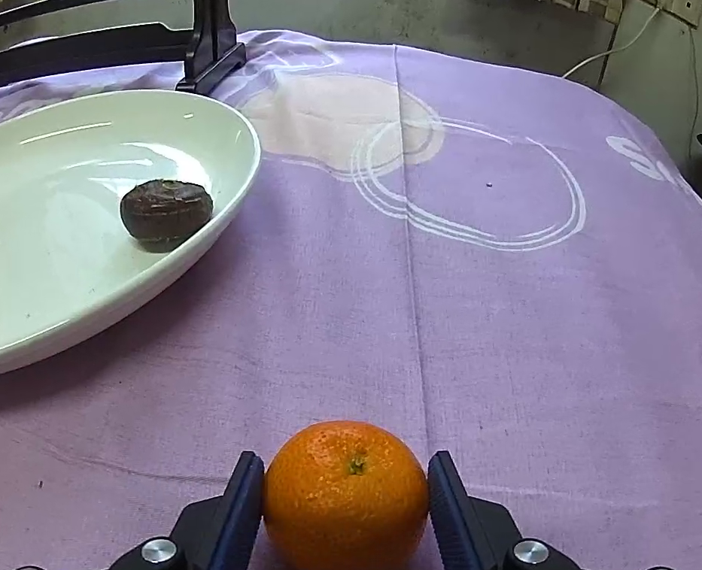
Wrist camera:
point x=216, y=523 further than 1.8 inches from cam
yes
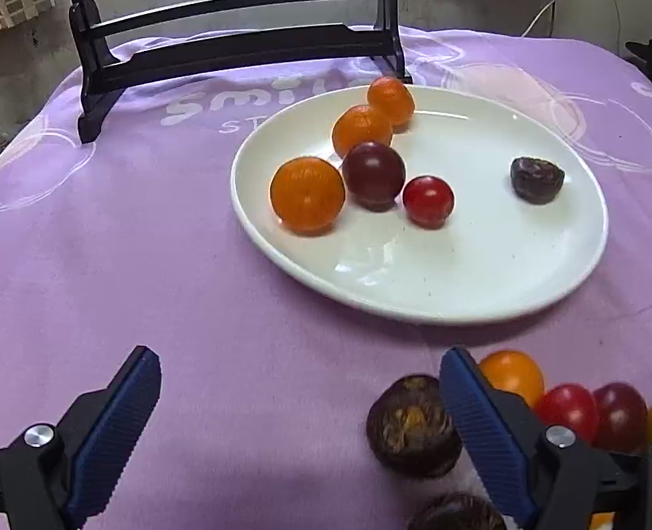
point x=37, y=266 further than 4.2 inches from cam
yes
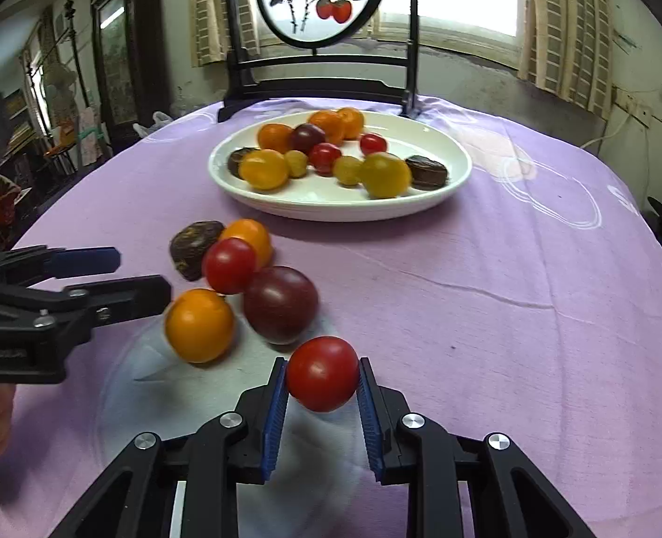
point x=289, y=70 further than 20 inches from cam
yes
